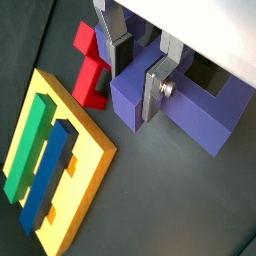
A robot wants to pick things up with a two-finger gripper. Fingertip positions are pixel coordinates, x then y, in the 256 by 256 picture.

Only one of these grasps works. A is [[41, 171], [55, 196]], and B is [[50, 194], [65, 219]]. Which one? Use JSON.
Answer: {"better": "A", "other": "finger_hits_object"}

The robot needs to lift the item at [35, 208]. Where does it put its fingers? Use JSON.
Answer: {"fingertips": [[42, 153], [62, 195]]}

